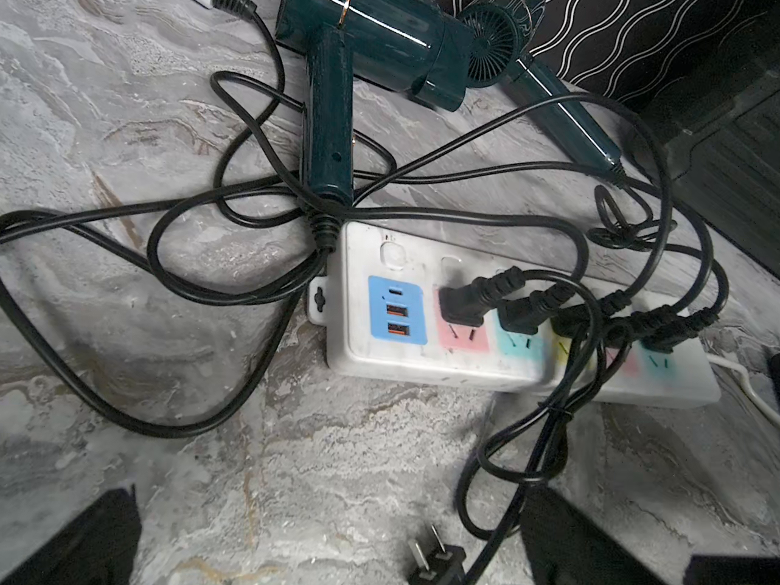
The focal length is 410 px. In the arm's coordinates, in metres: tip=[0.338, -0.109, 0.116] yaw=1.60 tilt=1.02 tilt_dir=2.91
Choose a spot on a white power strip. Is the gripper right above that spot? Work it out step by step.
White power strip: pixel (388, 360)
Spot straight below the gripper: (240, 517)
Gap right in the image ≈ 0.061 m
Gap up in the image ≈ 0.064 m
Image right, in the arm's axes = (cos(yaw), sin(yaw)) = (cos(1.60), sin(1.60)) = (-0.029, 1.000)
Image up, in the arm's axes = (-sin(yaw), cos(yaw)) = (-1.000, -0.029)
Move = gap right × image right + gap up × image up = 0.061 × (-0.029, 1.000) + 0.064 × (-1.000, -0.029) = (-0.066, 0.059) m
Goal = tip + move = (0.338, -0.109) + (-0.066, 0.059) = (0.272, -0.050) m
Distance to move = √((-0.066)² + 0.059²) = 0.089 m
Lined up (within 0.02 m)? 0.089 ≥ 0.02, so no
